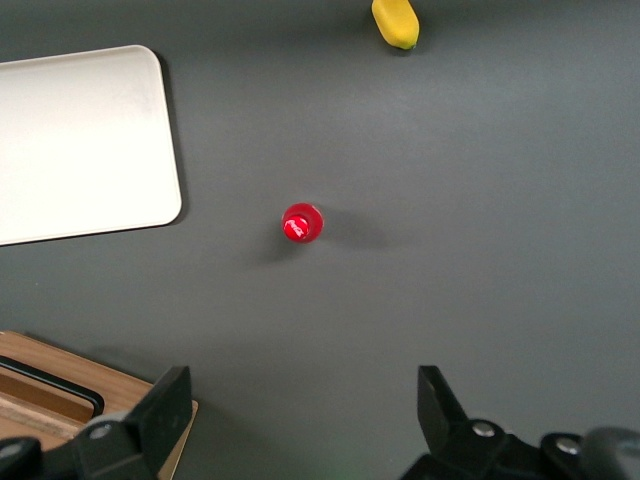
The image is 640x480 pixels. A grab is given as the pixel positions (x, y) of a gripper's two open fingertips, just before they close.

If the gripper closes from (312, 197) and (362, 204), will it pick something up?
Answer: No

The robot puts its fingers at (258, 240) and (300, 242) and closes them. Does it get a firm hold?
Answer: No

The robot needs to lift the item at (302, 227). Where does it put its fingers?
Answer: [[290, 206], [318, 246]]

